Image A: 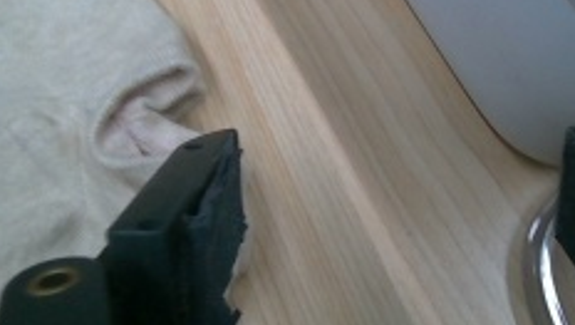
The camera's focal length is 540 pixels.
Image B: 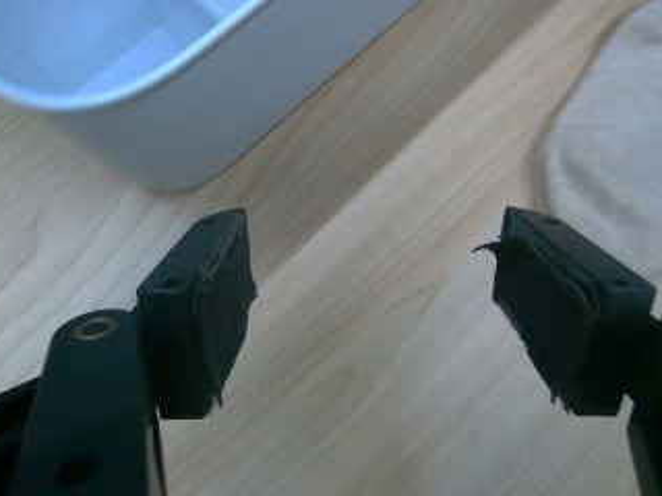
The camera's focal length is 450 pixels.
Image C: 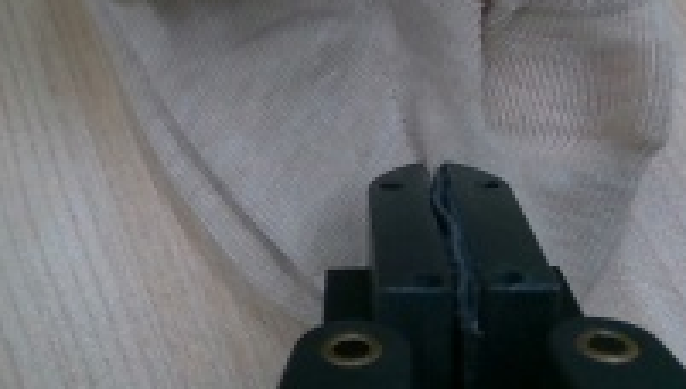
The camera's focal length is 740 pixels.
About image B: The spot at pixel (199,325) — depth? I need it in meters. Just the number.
0.077
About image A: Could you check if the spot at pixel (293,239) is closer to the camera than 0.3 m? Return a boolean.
True
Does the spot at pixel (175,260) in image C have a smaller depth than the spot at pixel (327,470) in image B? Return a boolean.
True
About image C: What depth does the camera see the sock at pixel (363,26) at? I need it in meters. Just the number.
0.111
